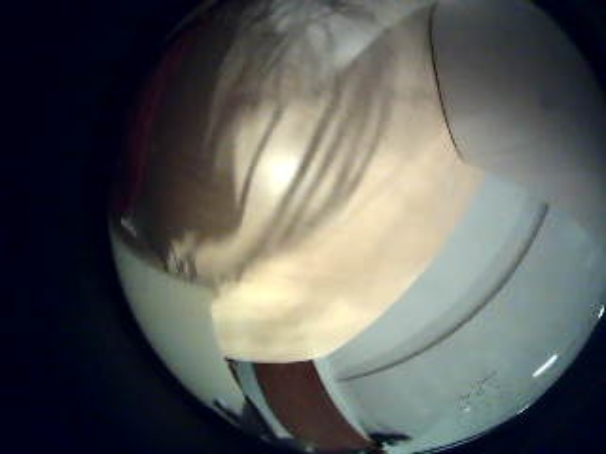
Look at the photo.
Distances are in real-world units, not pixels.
> Calculate the distance from point 400,209 to point 396,318. No need to be exact. Spell it out.
eighty-one centimetres
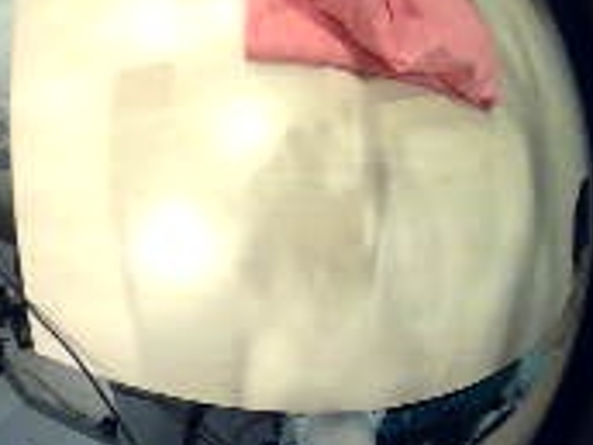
> Calculate the distance from point 218,284 to point 263,236. No need to be exact. Spell it out.
six centimetres
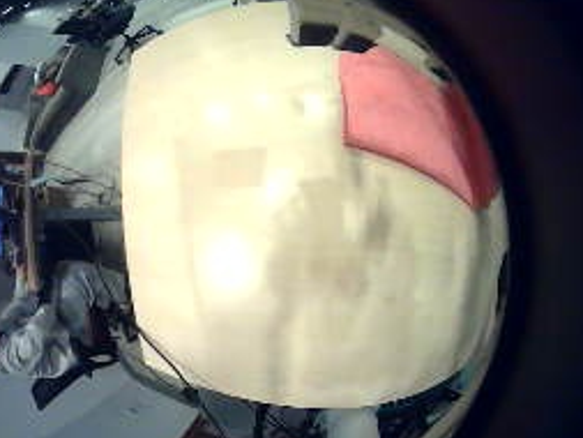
> Calculate the distance from point 220,280 to point 194,293. No need to be exact. Spell it out.
five centimetres
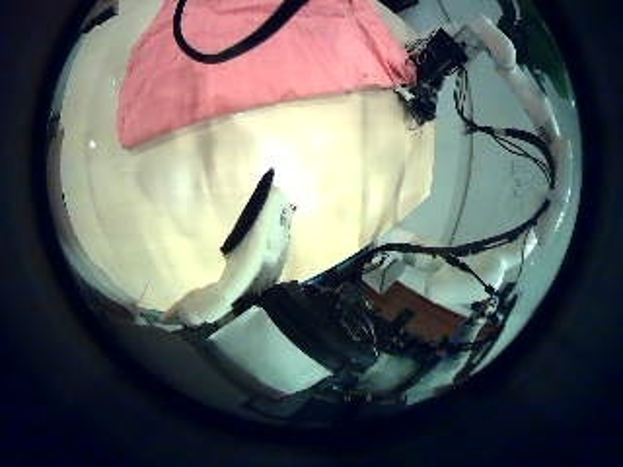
> Calculate the distance from point 341,181 to point 300,236. No need to be exact. Spell it out.
thirteen centimetres
